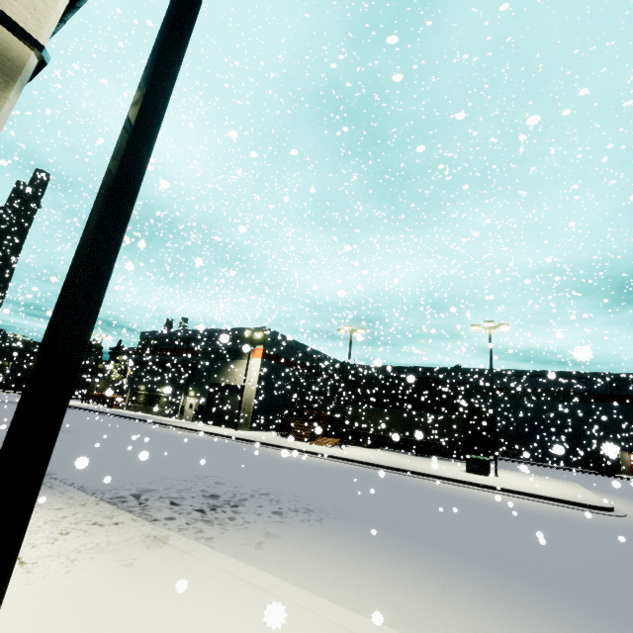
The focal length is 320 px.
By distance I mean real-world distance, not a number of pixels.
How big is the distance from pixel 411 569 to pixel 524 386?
1662 inches

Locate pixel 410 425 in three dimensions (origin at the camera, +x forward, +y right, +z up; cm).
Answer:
(3100, 925, -1070)

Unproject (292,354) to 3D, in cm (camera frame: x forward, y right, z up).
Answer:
(3947, -302, -475)

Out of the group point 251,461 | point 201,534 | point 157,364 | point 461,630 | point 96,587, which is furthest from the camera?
point 157,364

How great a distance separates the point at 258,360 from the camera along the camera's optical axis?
33969 mm

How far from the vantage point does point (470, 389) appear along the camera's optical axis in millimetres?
35656

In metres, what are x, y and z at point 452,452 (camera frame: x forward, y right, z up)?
(31.78, 13.66, -13.66)

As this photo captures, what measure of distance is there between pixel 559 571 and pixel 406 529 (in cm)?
338

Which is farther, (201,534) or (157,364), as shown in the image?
(157,364)

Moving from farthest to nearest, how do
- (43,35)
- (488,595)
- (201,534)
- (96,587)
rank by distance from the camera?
(201,534)
(488,595)
(96,587)
(43,35)

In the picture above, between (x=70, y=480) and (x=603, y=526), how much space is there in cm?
1825

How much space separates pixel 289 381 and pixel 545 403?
103 ft

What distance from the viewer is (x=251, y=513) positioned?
841 centimetres

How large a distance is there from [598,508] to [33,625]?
1966 cm

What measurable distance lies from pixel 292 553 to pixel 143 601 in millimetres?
3208

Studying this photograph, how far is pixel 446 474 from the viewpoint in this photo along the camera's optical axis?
18328 millimetres

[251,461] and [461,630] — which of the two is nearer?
[461,630]

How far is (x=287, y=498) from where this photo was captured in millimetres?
10227

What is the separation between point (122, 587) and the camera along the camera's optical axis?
4.13 metres

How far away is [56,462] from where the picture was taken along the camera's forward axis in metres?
11.3

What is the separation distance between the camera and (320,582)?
17.7 ft

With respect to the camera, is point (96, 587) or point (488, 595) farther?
point (488, 595)

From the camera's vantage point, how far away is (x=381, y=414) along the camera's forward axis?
107 ft
